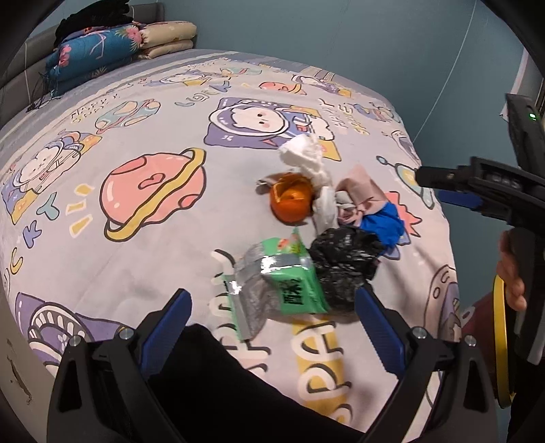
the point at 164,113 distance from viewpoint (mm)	358
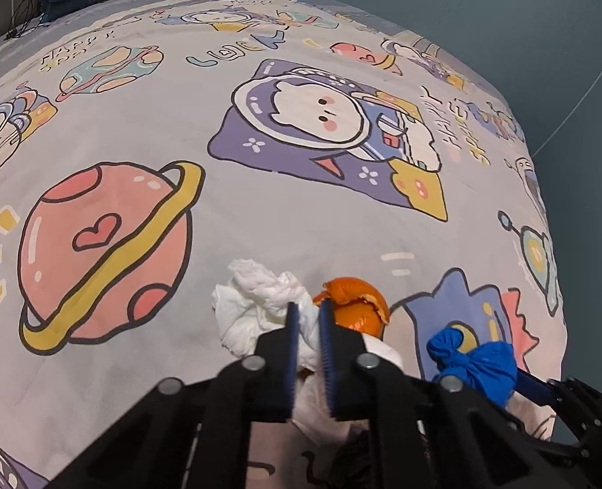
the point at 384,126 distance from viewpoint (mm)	307
